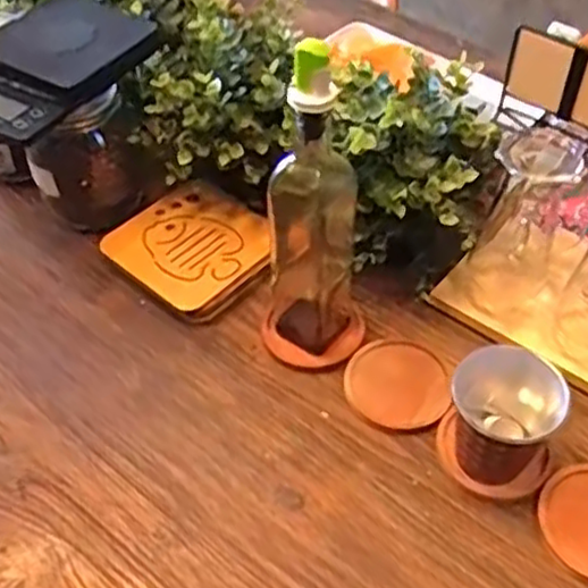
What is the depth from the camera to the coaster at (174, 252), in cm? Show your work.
Opposite edges: (235, 199), (146, 291)
True size across the view ≈ 13.1 cm
Size in the image = sqrt((235 - 146)^2 + (291 - 199)^2) = 128 px
Focal length ≈ 770 px
Distance from the camera = focal length * true size / size in the image = 770 * 13.1 / 128 = 78.8 cm
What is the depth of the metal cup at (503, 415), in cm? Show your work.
Opposite edges: (503, 344), (503, 484)
True size across the view ≈ 11.3 cm
Size in the image = 484 - 344 = 140 px
Distance from the camera = focal length * true size / size in the image = 770 * 11.3 / 140 = 62.1 cm
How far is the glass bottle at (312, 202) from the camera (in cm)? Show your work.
Opposite edges: (312, 38), (312, 356)
True size across the view ≈ 26.6 cm
Size in the image = 356 - 38 = 318 px
Distance from the camera = focal length * true size / size in the image = 770 * 26.6 / 318 = 64.4 cm
